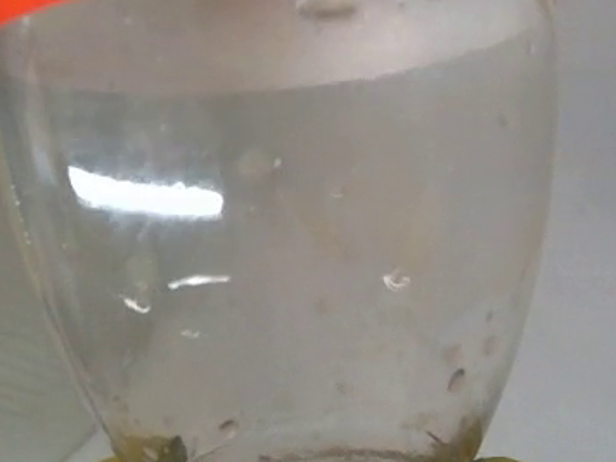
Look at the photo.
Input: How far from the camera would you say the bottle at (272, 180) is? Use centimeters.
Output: 6.6
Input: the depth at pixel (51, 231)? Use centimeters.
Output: 7.3
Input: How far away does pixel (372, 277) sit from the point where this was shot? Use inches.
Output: 2.7
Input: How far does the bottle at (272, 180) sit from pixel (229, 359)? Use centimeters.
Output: 1.9
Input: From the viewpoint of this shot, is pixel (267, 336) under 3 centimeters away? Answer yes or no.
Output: No
